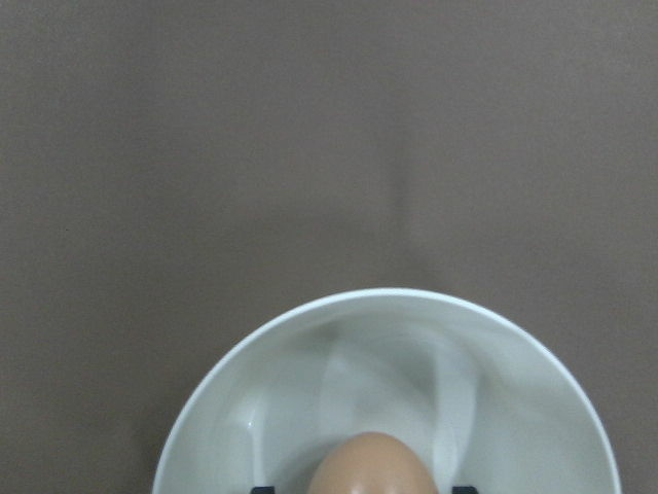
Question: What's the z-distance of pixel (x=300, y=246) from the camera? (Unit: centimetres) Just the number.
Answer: 16.8

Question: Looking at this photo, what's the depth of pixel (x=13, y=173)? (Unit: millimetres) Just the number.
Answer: 166

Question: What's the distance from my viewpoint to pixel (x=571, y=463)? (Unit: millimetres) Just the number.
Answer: 132

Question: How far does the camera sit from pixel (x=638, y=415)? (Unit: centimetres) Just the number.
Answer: 16.9

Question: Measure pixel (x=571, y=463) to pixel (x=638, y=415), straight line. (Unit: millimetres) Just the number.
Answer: 57

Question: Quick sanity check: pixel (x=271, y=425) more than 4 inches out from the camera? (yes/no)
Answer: Yes.

